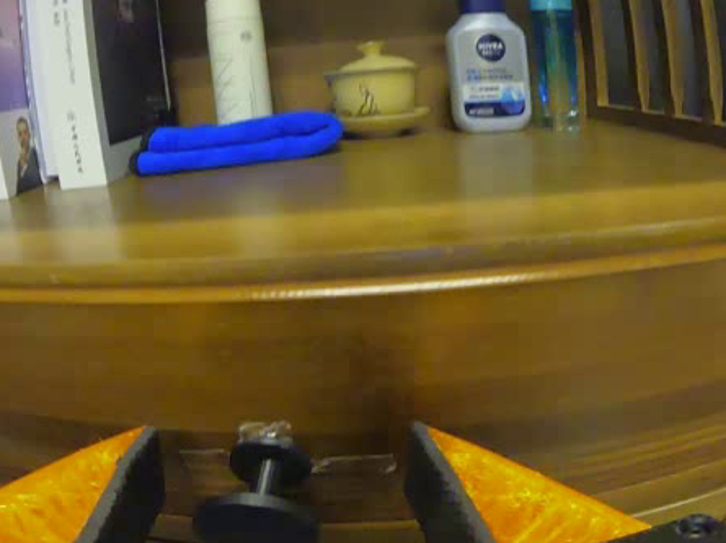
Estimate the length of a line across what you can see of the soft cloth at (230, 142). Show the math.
Actual size: about 13.5 cm
Endpoints: (136, 154), (342, 130)
Size in the image = sqrt((342 - 136)^2 + (154 - 130)^2) = 207 px
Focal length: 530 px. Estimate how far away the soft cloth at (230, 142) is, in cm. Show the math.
Distance from the camera = focal length * actual size / size in the image = 530 * 13.5 / 207 = 34.6 cm
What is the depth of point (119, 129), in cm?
34.0
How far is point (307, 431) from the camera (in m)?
0.152
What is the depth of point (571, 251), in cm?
14.0
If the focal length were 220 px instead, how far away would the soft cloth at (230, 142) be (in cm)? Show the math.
Distance from the camera = focal length * actual size / size in the image = 220 * 13.5 / 207 = 14.3 cm
